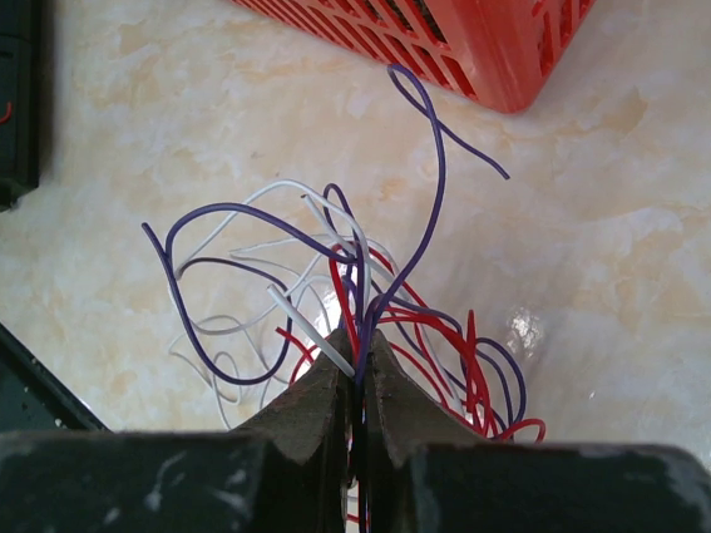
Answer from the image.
Checking the spot at <309, 181> against the spot at <147, 172>, the one with less depth is the spot at <309, 181>.
Checking the spot at <477, 163> against the spot at <80, 201>, the one with less depth is the spot at <477, 163>.
Checking the spot at <205, 237> against the spot at <400, 73>, the one with less depth is the spot at <400, 73>.
The picture puts the spot at <69, 409> at a depth of 0.335 meters.
Measured point to point, the spot at <80, 201> and the spot at <205, 237> are 0.131 meters apart.
The Euclidean distance from the spot at <400, 73> to the spot at <147, 172> measures 0.189 meters.
